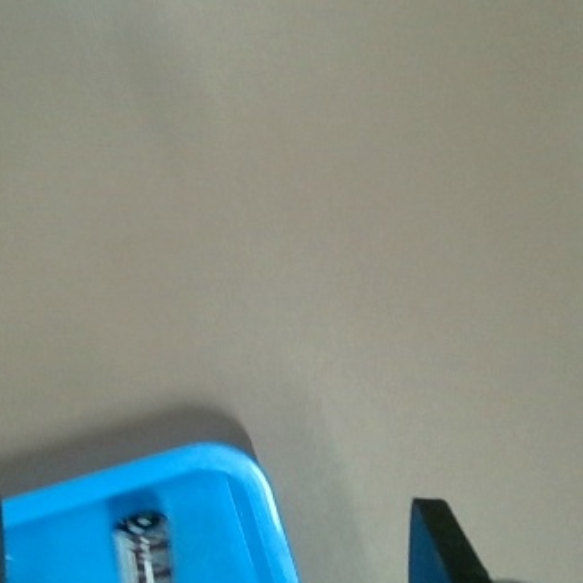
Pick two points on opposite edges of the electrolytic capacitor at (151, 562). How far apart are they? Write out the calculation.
True span ≈ 2.9 cm
Opposite edges: (118, 566), (171, 560)
Span in pixels = sqrt((171 - 118)^2 + (566 - 560)^2) = 53 px
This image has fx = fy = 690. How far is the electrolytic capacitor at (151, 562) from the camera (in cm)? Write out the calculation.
Distance from the camera = focal length * true span / span in pixels = 690 * 2.9 / 53 = 37.8 cm
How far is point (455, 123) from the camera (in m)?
0.38
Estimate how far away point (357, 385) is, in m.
0.40
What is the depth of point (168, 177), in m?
0.37
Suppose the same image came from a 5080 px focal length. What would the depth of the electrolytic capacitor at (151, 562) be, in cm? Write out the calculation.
Distance from the camera = focal length * true span / span in pixels = 5080 * 2.9 / 53 = 278.0 cm
